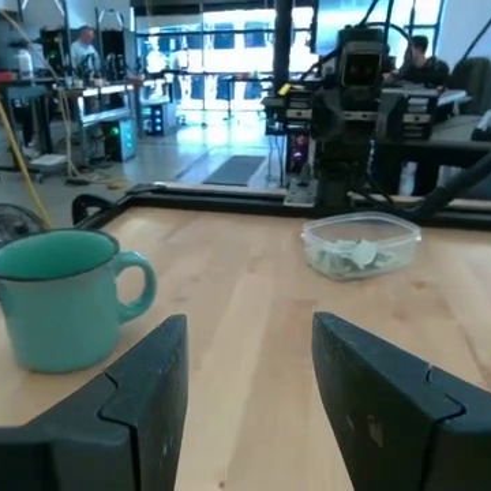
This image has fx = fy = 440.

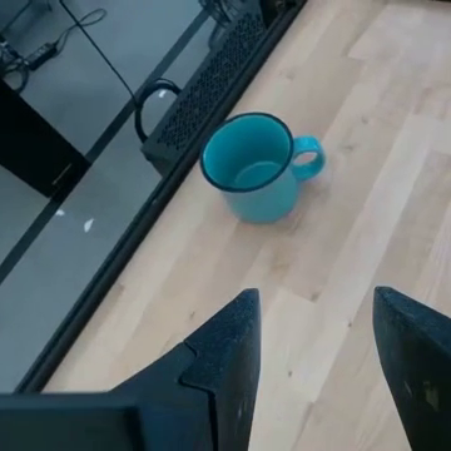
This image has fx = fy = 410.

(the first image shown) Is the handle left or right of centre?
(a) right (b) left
(b)
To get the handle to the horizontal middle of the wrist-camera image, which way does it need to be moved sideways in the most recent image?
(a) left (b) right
(a)
